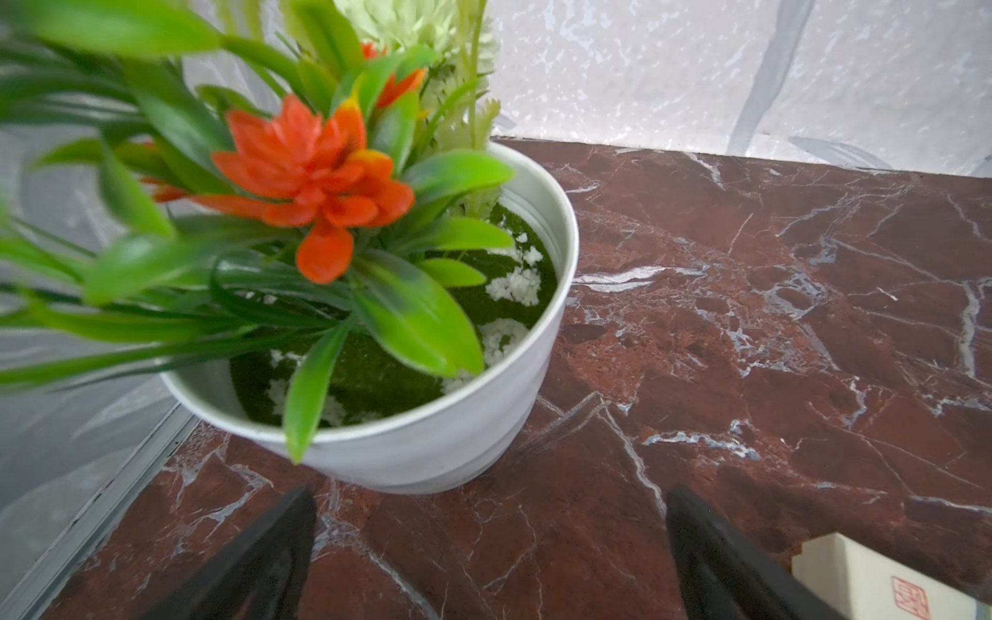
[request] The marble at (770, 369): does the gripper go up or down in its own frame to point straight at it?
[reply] Move the gripper down.
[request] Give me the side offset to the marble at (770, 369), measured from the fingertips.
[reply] Estimate: 161 millimetres right.
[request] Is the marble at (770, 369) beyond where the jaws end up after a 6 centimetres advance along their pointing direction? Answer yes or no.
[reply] yes
